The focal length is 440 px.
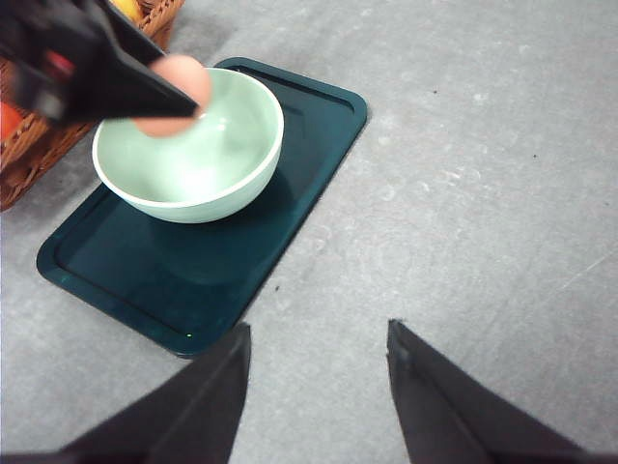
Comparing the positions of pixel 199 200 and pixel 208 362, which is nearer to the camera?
pixel 208 362

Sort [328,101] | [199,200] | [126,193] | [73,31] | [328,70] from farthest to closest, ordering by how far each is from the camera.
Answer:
1. [328,70]
2. [328,101]
3. [126,193]
4. [199,200]
5. [73,31]

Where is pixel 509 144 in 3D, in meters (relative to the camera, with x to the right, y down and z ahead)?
(0.163, -0.073, 0.371)

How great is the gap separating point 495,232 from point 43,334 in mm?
328

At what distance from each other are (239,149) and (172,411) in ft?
0.970

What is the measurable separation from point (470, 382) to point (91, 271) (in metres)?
0.301

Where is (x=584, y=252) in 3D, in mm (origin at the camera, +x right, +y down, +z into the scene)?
(192, 16, 316)

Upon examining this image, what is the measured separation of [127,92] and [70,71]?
0.091ft

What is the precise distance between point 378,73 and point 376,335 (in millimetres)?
261

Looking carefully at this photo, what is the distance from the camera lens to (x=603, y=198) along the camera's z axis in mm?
339

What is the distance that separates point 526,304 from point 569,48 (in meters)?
0.287

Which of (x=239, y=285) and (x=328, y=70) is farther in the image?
(x=328, y=70)

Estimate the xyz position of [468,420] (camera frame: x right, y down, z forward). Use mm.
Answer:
(26, 33, 76)

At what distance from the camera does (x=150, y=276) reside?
1.031ft

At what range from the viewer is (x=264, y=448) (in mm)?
257

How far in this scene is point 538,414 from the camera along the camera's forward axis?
0.858ft

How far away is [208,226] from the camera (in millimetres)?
335

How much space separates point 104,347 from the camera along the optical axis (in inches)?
11.51

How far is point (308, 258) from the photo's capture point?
32.2cm

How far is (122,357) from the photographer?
0.946ft

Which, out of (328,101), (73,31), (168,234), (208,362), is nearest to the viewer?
(208,362)

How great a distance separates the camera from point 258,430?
0.861ft

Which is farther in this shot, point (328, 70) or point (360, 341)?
point (328, 70)
